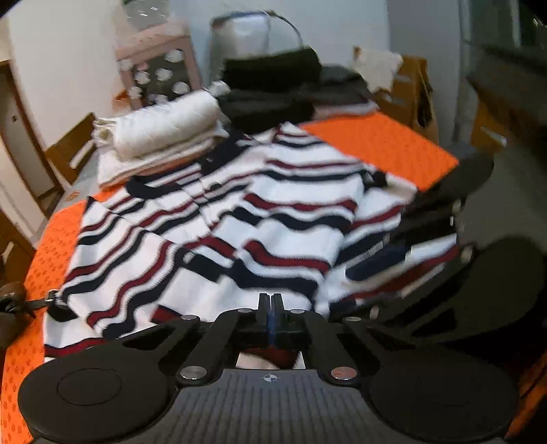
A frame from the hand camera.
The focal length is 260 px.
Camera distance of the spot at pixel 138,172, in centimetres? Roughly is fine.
43 cm
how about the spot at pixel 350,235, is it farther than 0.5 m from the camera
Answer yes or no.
no
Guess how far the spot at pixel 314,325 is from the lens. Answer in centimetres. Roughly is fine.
9 cm
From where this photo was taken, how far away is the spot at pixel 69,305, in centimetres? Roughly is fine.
21 cm
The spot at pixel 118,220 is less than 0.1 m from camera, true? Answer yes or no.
no
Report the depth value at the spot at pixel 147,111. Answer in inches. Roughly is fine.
17 in
